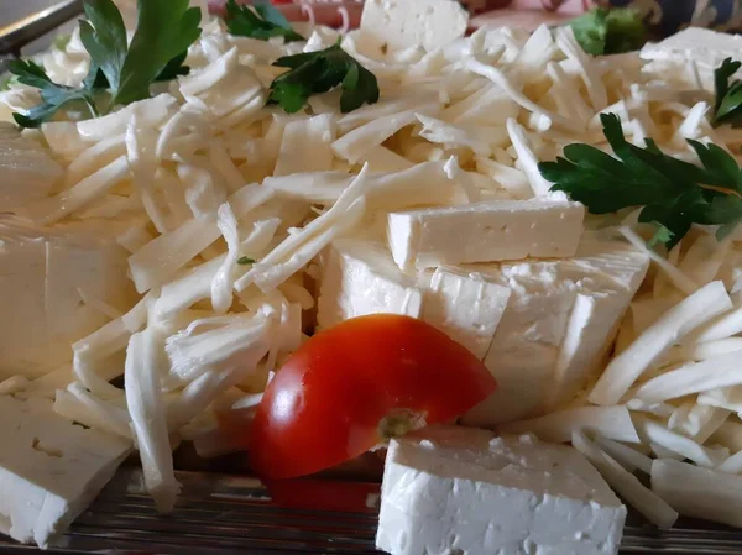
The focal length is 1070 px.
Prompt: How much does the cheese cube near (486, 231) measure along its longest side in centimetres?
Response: 5.2 cm

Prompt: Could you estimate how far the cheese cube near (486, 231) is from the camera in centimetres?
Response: 29.0 cm

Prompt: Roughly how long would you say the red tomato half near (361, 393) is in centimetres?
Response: 6.0 cm

